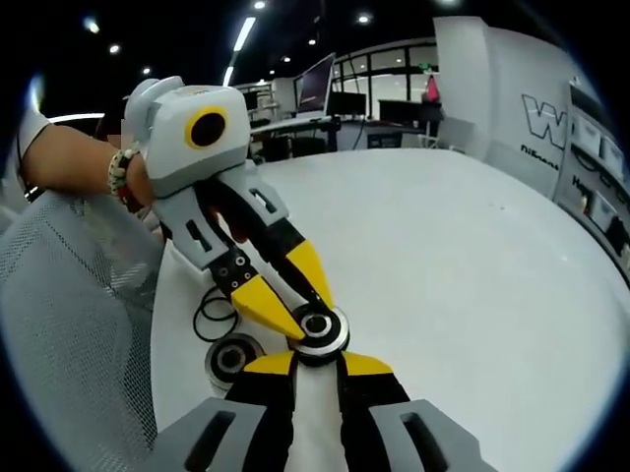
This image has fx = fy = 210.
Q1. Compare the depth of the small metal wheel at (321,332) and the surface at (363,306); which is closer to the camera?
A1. The small metal wheel at (321,332).

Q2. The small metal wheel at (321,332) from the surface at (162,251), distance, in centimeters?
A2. About 26.8 cm.

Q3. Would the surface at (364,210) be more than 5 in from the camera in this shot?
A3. Yep.

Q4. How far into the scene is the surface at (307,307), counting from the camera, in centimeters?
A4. About 13.9 cm.

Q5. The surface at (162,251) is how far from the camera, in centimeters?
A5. About 24.7 cm.

